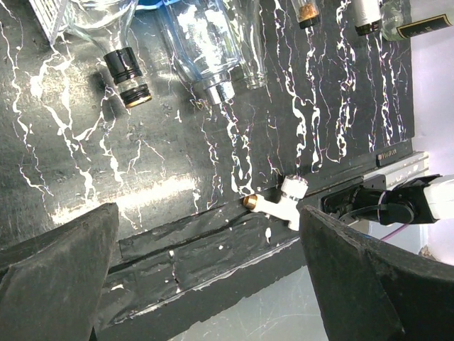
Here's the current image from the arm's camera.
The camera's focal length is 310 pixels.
Prompt: Which way — right or left — should the gripper move to back off from the bottle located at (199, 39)?
Response: right

Prompt: Where the bottle is the reference, is the white brass-tipped fitting right or left of it in the photo?
Response: right

Prompt: To end up at the bottle, does the white brass-tipped fitting have to move farther from the camera or closer to it?
Response: closer

